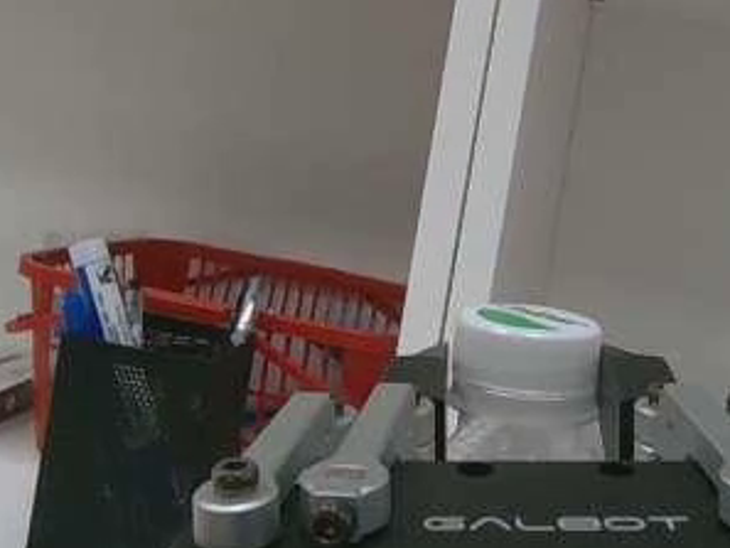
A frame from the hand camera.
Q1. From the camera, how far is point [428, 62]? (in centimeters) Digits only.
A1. 66.1

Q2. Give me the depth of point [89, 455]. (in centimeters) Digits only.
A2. 45.7

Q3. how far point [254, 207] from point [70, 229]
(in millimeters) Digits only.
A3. 149

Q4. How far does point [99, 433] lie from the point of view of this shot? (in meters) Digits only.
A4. 0.455

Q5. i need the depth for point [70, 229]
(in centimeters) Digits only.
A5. 75.7

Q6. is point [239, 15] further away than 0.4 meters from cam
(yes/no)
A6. yes

